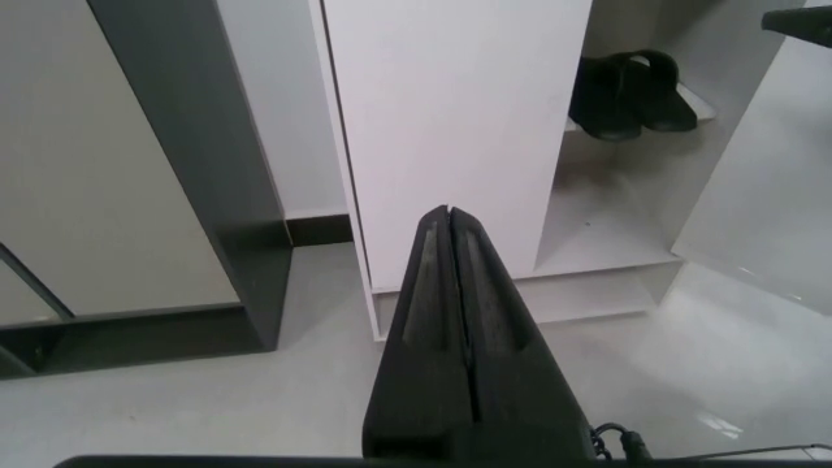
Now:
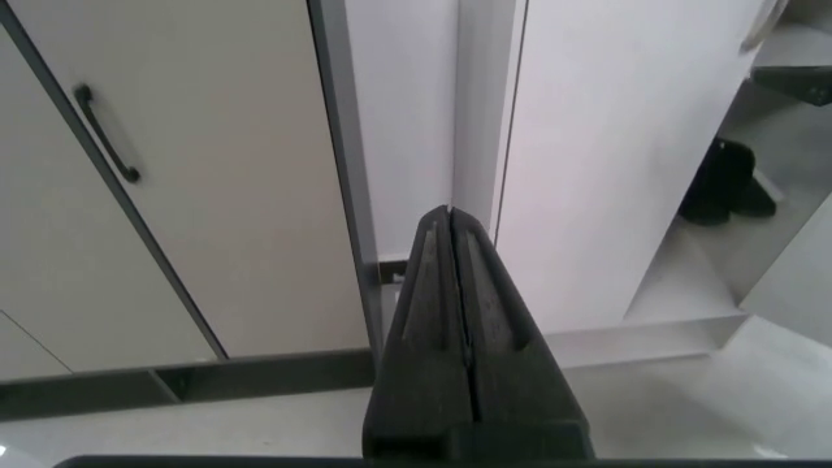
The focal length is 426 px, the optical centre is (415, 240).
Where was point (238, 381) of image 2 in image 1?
[108, 349]
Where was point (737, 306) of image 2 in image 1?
[669, 250]
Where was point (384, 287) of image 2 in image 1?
[296, 250]
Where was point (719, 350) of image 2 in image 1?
[657, 306]
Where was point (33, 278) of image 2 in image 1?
out of view
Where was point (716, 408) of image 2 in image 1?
[651, 371]
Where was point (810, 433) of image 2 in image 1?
[753, 395]
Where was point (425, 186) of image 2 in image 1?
[321, 127]
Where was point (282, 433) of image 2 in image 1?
[150, 405]
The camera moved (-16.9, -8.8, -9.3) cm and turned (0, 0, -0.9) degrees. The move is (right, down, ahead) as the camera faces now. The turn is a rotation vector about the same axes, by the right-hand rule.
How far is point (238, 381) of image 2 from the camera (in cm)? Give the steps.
Match in image 1: (108, 349)
Lens distortion: small
Corrected for the turn = (108, 349) rotated by (0, 0, 0.9) degrees = (106, 344)
Shift in x = 106 - 238 = -132 px
Pixels from centre = 106 - 415 = -309 px
Depth = (focal length × move right - pixels from centre × move ahead) / shift = (426 × (-16.9) - (-309) × (-9.3)) / (-132) = (-7199.4 - 2873.7) / (-132) = -10073.1 / (-132) = 76.3 cm
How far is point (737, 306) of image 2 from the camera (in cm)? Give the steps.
Match in image 1: (669, 250)
Lens distortion: small
Corrected for the turn = (669, 250) rotated by (0, 0, 0.9) degrees = (669, 254)
Shift in x = 669 - 737 = -68 px
Pixels from centre = 669 - 415 = 254 px
Depth = (focal length × move right - pixels from centre × move ahead) / shift = (426 × (-16.9) - 254 × (-9.3)) / (-68) = (-7199.4 - (-2362.2)) / (-68) = -4837.2 / (-68) = 71.1 cm
